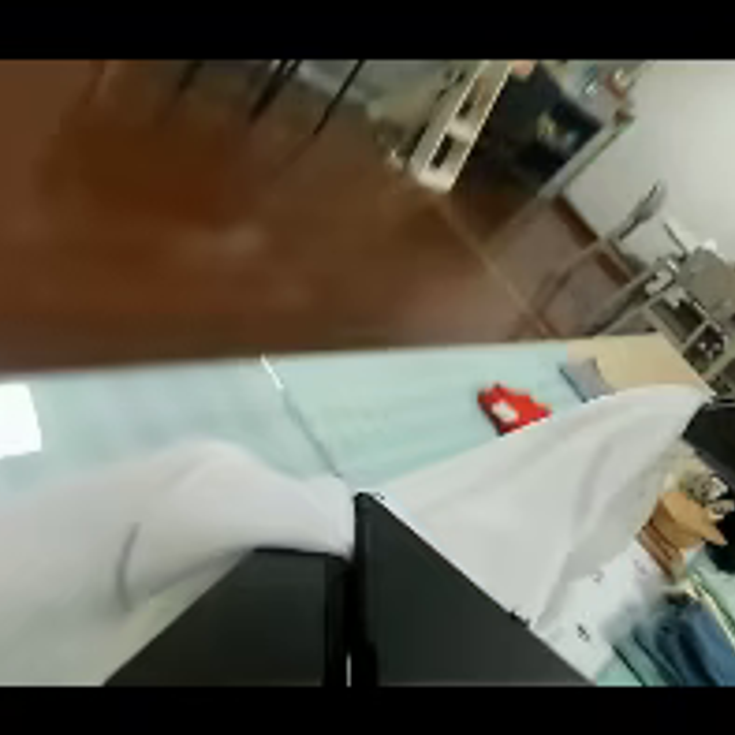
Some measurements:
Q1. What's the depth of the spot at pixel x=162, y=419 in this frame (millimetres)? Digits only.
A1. 895

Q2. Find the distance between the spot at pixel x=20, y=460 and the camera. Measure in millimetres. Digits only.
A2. 737

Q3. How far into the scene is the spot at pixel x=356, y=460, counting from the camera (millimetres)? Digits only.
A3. 1081

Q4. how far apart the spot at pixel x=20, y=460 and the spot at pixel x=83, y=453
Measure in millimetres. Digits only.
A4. 65

